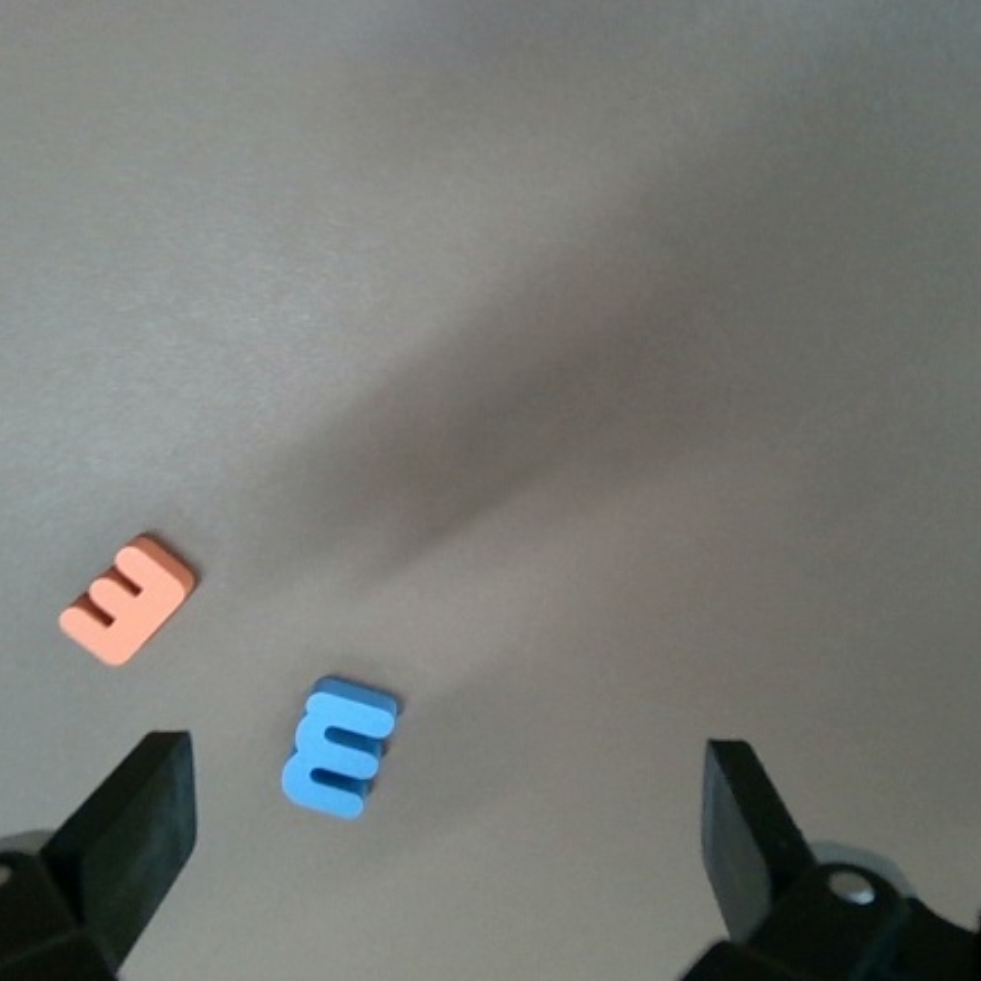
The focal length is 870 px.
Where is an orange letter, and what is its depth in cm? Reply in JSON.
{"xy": [131, 601], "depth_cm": 22.1}
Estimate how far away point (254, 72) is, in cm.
19.4
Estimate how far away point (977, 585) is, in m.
0.235
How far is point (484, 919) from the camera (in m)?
0.261
